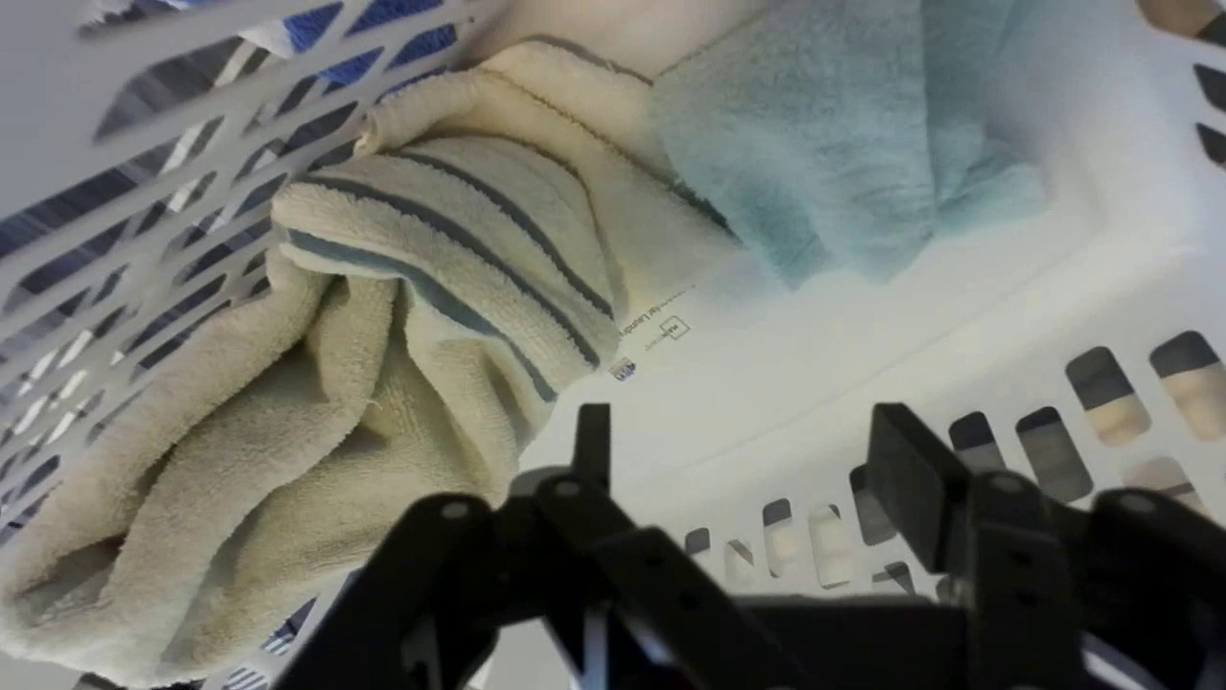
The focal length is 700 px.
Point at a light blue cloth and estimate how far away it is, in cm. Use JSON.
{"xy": [819, 116], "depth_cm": 24.8}
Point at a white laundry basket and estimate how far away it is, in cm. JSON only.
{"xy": [755, 372], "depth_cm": 38.6}
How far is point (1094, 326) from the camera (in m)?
0.312
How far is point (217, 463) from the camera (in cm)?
24.7
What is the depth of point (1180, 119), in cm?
26.5
